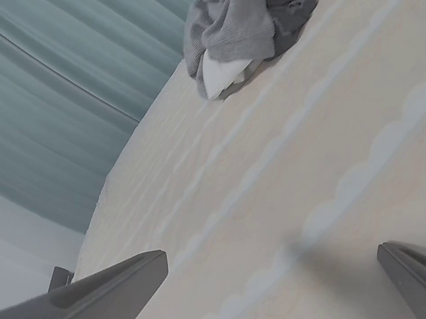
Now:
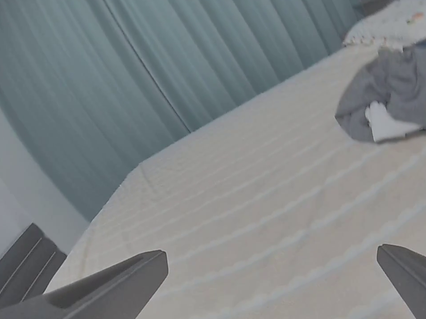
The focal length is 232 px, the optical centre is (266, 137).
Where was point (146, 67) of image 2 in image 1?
[75, 82]
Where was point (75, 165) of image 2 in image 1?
[65, 199]
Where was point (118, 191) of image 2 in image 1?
[95, 211]
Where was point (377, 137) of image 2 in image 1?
[212, 93]
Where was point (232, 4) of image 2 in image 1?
out of view
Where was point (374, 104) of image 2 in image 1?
[208, 47]
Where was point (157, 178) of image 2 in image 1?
[110, 189]
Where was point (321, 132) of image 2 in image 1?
[194, 97]
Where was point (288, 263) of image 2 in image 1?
hidden
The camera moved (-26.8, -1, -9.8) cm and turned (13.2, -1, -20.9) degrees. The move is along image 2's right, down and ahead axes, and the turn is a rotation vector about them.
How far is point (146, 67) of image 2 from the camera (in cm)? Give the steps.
Match in image 1: (75, 82)
Lens distortion: too large to triangulate
Depth ~ 153.1 cm
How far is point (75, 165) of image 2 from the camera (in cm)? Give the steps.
Match in image 1: (65, 199)
Lens distortion: too large to triangulate
Depth ~ 176.0 cm
